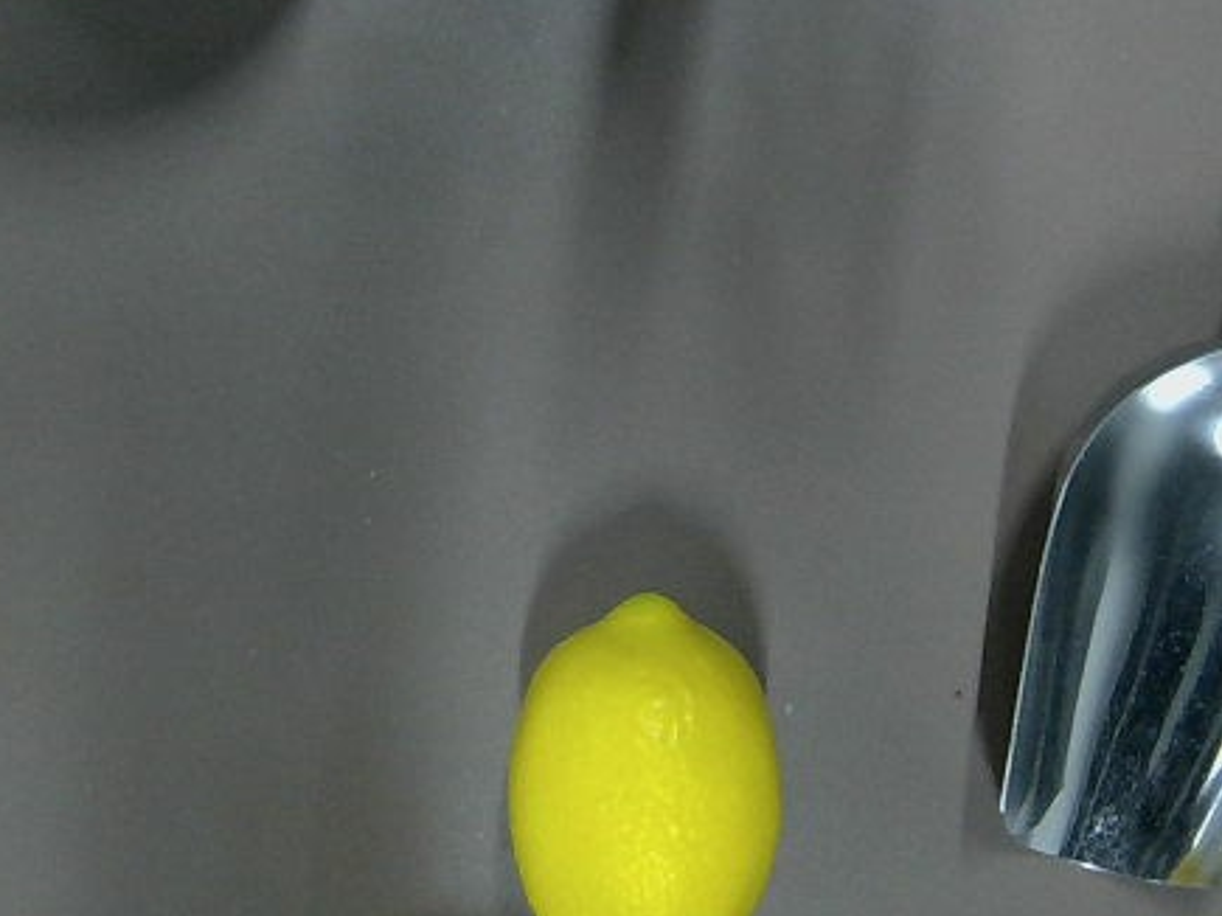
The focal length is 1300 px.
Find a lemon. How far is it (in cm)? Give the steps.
Location: (644, 760)
Endpoints: (509, 796), (779, 796)
Size in the image = 779 - 509 = 270 px
Real size ≈ 6.2 cm
Distance from the camera = focal length * real size / size in the image = 1300 * 6.2 / 270 = 29.9 cm
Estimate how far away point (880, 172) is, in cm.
35.0
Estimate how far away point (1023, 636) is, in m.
0.352
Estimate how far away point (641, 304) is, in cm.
34.5
